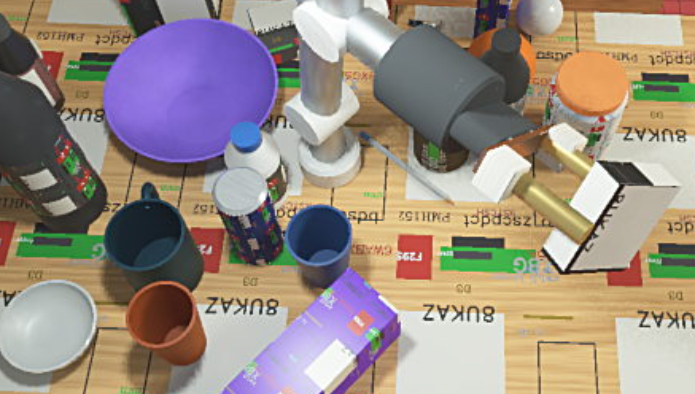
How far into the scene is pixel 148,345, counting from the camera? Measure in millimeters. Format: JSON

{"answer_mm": 857}

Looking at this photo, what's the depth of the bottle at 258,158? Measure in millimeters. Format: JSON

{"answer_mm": 928}

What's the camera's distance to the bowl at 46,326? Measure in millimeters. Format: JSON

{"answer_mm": 971}

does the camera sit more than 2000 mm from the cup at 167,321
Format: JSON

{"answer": false}

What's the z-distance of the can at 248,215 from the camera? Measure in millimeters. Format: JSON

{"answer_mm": 876}

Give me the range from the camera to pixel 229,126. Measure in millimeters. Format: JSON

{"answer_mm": 1066}

